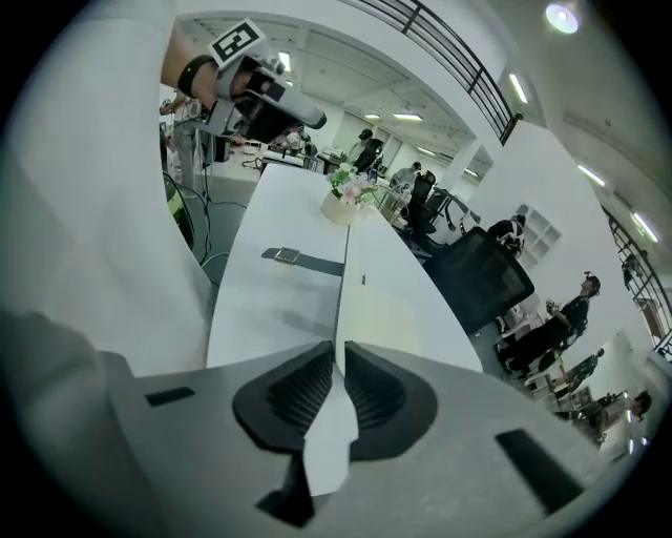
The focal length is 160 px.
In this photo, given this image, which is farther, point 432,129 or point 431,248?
point 432,129

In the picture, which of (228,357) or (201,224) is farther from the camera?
(201,224)

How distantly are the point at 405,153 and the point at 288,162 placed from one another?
5.741 m

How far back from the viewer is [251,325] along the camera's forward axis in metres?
0.214

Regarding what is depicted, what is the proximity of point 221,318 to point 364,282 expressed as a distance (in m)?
0.301

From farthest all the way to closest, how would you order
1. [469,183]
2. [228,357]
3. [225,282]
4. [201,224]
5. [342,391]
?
[469,183] → [201,224] → [225,282] → [342,391] → [228,357]

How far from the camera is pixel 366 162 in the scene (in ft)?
5.457

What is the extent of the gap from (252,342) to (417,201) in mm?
2654

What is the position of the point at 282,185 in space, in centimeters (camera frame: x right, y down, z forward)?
(-23.5, -33.4, 60.9)

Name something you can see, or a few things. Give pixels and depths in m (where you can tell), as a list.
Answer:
- notebook (390, 310): 0.339 m
- strap (300, 260)

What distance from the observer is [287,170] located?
0.773m

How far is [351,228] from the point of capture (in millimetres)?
549

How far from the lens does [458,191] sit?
4470mm

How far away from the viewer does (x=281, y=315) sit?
244 mm

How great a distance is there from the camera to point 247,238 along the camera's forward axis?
33.5 cm

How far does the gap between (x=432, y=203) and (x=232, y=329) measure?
124.72 inches

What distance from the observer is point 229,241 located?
1.335 meters

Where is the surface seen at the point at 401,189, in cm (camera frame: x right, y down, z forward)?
(127.0, -148.4, 284.8)
